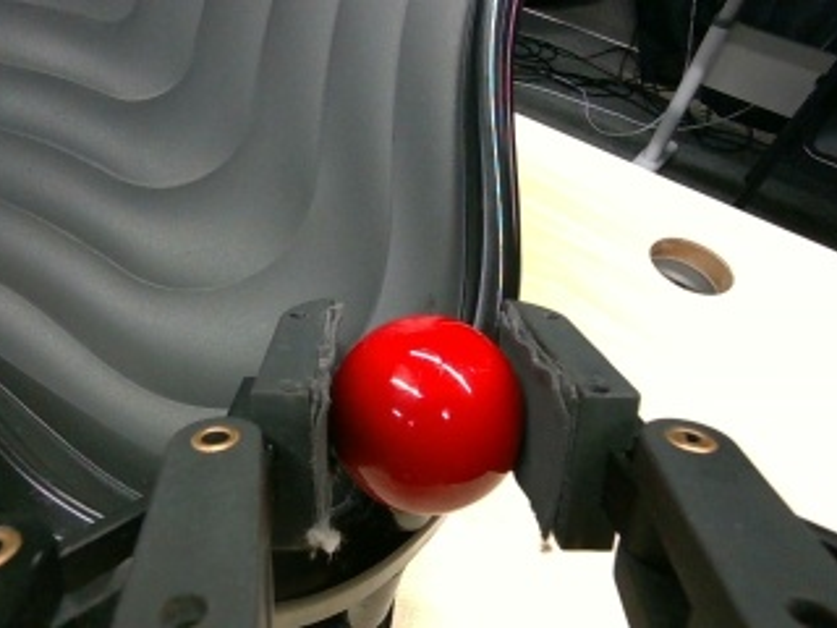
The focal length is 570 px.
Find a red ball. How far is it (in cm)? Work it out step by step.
Position in the image: (425, 414)
Opposite edges: (427, 315), (427, 514)
Span in pixels = 514 - 315 = 199 px
Real span: about 3.2 cm
Distance = focal length * real span / span in pixels = 570 * 3.2 / 199 = 9.2 cm
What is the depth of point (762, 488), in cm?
6.1
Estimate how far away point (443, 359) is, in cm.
8.9
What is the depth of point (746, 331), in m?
0.31
